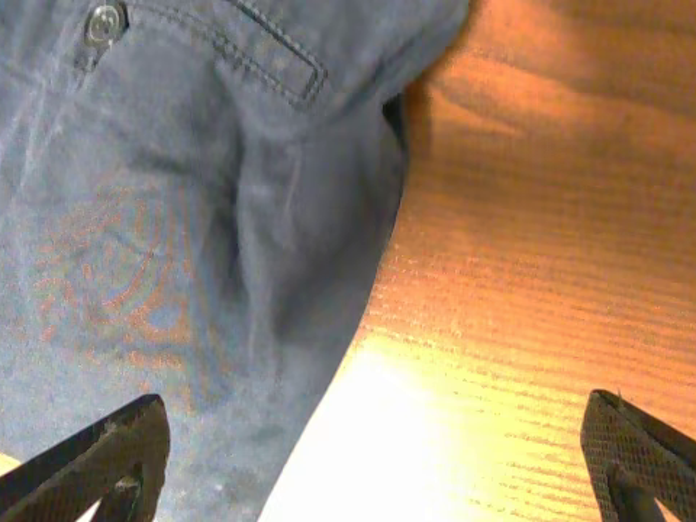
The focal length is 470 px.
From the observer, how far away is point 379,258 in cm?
17.5

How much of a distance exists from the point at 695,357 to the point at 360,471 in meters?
0.130

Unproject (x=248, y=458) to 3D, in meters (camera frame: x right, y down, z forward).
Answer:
(-0.038, 0.076, 0.182)

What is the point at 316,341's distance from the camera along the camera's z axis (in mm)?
178

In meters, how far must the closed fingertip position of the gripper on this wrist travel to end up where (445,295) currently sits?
0.087

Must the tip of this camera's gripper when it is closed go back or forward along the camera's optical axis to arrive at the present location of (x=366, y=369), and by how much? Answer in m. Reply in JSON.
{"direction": "forward", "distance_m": 0.083}

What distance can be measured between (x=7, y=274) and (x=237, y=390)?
0.342ft

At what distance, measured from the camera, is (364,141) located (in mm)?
174

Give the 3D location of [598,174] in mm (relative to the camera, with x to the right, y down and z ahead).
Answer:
(91, -31, 166)

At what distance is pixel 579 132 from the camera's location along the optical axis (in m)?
0.166

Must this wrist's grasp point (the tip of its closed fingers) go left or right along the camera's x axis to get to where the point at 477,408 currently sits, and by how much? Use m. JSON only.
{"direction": "right", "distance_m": 0.044}

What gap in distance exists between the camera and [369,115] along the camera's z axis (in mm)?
173

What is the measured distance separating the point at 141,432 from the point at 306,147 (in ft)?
0.384

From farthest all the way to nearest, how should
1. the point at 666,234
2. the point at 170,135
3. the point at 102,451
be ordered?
the point at 170,135 → the point at 666,234 → the point at 102,451

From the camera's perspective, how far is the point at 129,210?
0.188 meters

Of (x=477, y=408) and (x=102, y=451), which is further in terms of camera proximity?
(x=477, y=408)

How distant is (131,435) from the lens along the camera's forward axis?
0.284ft

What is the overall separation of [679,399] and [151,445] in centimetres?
17.4

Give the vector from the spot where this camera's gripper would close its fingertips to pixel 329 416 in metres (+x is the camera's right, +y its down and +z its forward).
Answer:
(-0.011, 0.025, 0.085)

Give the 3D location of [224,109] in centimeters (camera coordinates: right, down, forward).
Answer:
(-4.7, -5.8, 18.2)

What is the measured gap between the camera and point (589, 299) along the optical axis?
6.57 inches

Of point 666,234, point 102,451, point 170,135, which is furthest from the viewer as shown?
point 170,135

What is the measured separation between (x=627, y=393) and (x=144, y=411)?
160mm

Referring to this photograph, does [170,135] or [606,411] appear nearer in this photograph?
[606,411]

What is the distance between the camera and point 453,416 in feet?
0.571

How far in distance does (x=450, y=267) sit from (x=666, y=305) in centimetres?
7.9

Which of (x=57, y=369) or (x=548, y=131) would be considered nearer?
(x=548, y=131)
